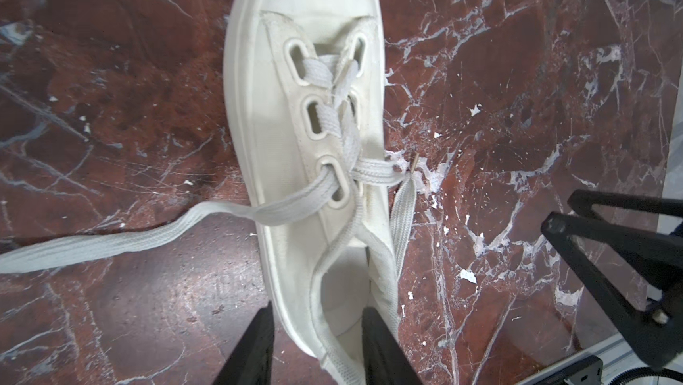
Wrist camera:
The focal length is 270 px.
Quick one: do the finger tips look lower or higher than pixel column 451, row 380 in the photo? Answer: higher
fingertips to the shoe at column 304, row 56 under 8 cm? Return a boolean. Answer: false
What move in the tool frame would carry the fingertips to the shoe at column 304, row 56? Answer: 0.5 cm left, then 7.4 cm up, then 9.0 cm forward
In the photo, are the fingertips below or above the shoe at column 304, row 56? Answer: below
